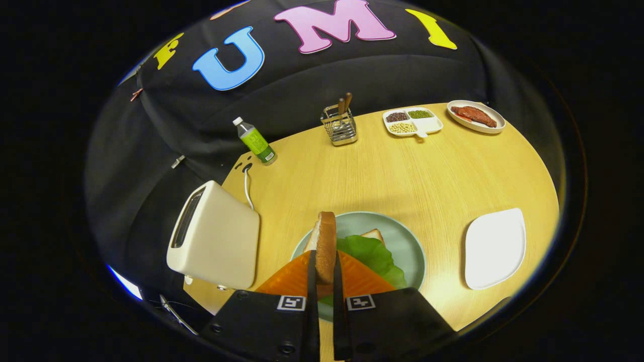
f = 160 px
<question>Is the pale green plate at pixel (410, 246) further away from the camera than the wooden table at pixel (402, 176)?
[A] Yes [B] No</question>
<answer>B</answer>
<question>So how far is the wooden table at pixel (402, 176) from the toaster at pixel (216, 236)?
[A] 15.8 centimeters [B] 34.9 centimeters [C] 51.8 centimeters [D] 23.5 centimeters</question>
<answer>B</answer>
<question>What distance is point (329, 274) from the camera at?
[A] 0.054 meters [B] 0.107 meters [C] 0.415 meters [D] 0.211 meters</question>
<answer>B</answer>
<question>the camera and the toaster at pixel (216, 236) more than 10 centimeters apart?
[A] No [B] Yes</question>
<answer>B</answer>
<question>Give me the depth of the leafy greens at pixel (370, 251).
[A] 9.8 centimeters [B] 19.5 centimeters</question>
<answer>B</answer>
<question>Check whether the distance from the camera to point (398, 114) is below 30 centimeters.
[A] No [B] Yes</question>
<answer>A</answer>
